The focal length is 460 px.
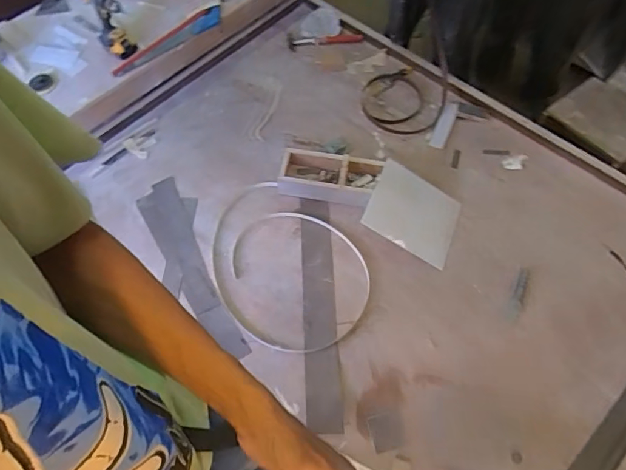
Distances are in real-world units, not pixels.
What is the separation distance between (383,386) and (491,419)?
318mm

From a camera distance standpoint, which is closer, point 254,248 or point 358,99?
point 254,248

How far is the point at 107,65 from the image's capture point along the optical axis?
174.3cm

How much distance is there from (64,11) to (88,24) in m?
0.12

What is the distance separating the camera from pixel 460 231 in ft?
5.14

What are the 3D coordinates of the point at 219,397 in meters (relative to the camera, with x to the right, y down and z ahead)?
(-0.081, 0.140, 0.394)

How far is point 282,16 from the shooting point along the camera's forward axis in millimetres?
2093

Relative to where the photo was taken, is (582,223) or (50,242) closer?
(50,242)

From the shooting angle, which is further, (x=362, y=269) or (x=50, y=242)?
(x=362, y=269)

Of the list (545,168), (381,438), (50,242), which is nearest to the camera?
(50,242)

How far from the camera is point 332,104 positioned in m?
1.87

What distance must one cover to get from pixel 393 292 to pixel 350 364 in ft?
0.90

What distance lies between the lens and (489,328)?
143.2 centimetres

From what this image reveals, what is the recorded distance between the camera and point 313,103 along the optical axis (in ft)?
6.18

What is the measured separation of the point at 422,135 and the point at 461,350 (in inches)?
32.54

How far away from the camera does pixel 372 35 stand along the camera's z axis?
2.02m

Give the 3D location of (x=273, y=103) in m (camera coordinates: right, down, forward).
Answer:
(-0.156, -0.523, 1.819)

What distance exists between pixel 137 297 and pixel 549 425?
4.267 ft

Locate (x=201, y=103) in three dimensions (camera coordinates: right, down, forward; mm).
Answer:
(-458, -540, 1880)

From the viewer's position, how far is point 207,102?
187.9cm

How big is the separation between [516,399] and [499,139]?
0.97 metres

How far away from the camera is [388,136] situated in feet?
5.84

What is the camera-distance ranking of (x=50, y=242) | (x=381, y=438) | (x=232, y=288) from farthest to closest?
(x=232, y=288) → (x=381, y=438) → (x=50, y=242)
